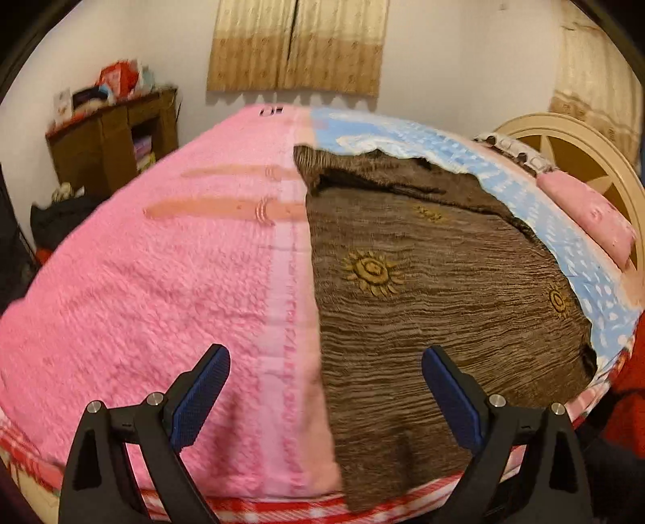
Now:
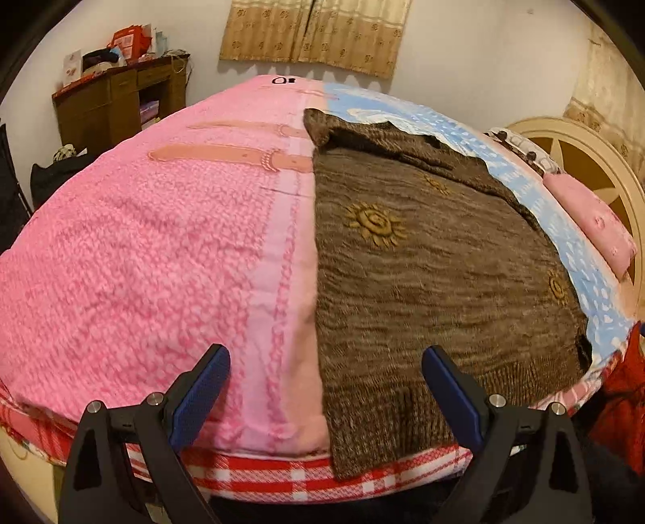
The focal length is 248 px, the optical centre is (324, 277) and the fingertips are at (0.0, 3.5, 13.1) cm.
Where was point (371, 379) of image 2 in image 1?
[376, 427]
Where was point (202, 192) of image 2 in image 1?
[202, 256]
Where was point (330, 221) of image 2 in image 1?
[327, 277]
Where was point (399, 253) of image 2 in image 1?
[397, 301]
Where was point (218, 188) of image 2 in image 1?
[216, 250]
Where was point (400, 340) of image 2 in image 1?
[402, 388]
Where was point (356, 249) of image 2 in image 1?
[355, 303]
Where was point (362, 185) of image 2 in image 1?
[356, 229]
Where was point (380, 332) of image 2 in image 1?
[382, 383]
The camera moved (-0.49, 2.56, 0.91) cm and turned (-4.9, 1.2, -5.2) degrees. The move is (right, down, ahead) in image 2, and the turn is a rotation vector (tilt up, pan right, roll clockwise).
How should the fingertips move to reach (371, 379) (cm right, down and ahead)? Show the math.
In image 1: (376, 427)
Lens distortion: too large to triangulate
Estimated depth ≈ 12.4 cm
Right of the camera ≈ 2.5 cm
Down from the camera ≈ 5.5 cm
From the fingertips = (right, down, depth) - fingertips = (2.5, 5.5, 12.4) - (0.0, 3.5, 13.1) = (2.5, 2.0, -0.7) cm
Would the fingertips close on that exact spot? maybe
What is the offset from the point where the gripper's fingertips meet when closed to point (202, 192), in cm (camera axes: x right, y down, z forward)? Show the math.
In image 1: (202, 256)
Lens distortion: too large to triangulate
Estimated depth ≈ 17.4 cm
Right of the camera ≈ -9.8 cm
Down from the camera ≈ -6.8 cm
From the fingertips = (right, down, depth) - fingertips = (-9.8, -6.8, 17.4) - (0.0, 3.5, 13.1) = (-9.8, -10.3, 4.3) cm
Would the fingertips close on that exact spot? no
